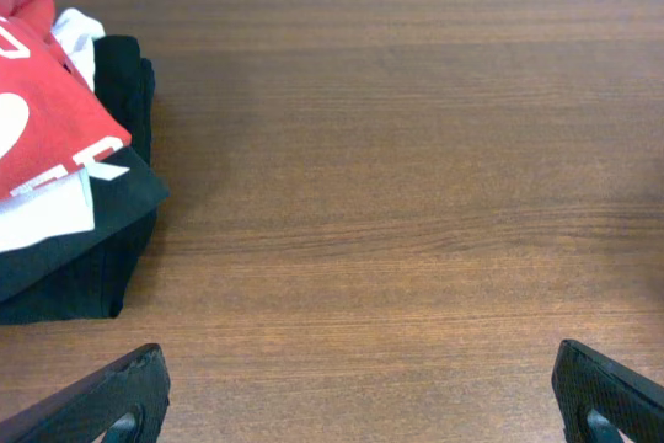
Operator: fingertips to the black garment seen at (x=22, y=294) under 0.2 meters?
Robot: no
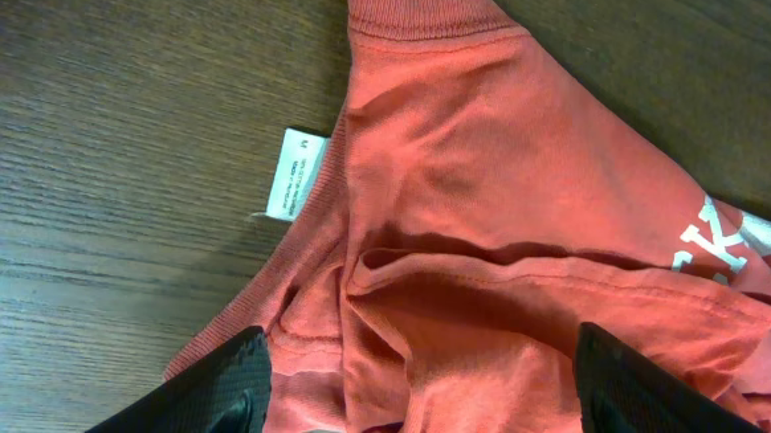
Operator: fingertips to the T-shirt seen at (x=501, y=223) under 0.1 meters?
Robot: yes
